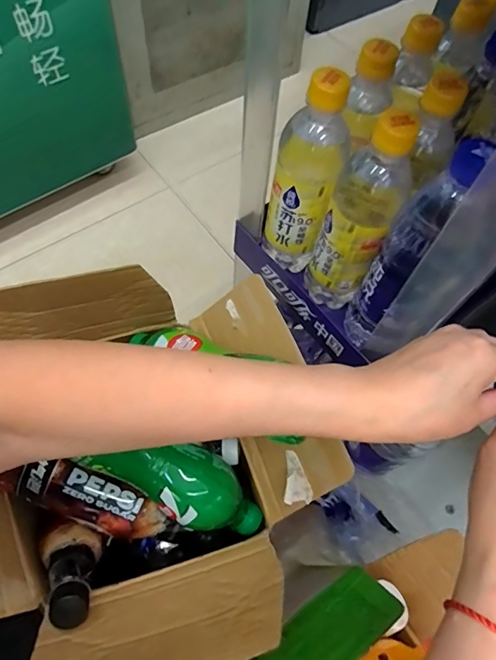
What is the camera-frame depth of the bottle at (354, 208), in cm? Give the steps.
Opposite edges: (412, 115), (311, 298)
Actual span across the line of sight ≈ 18.1 cm
Apparent span = √((412 − 311)² + (298 − 115)²) = 209 px
Focal length ≈ 450 px
Distance = focal length × actual span / apparent span = 450 × 18.1 / 209 = 39.0 cm
